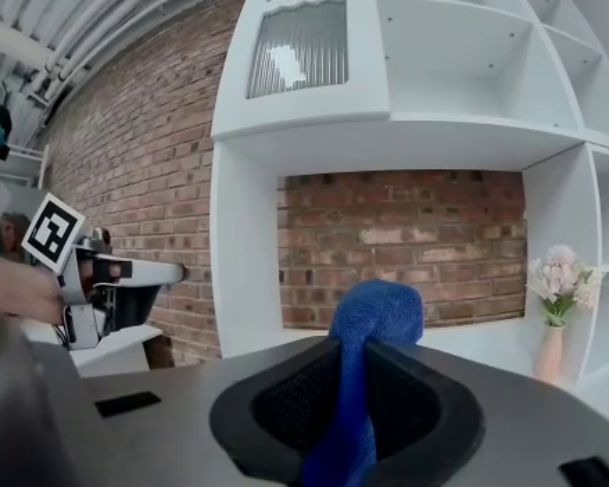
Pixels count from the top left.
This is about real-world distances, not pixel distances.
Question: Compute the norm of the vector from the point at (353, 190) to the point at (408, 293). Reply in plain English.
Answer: roughly 523 mm

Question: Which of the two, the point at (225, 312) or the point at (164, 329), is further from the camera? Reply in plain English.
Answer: the point at (164, 329)

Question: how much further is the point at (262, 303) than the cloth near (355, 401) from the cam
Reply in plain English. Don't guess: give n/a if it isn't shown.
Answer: That's about 405 mm.

